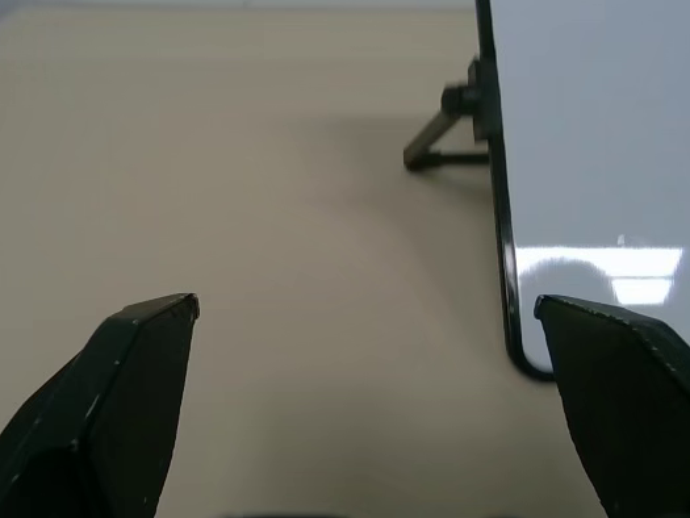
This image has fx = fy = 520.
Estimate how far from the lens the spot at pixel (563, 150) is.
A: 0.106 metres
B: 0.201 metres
B
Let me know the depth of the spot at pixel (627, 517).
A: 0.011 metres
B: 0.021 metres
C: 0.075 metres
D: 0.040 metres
C
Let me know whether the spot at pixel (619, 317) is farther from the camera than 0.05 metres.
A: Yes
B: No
A
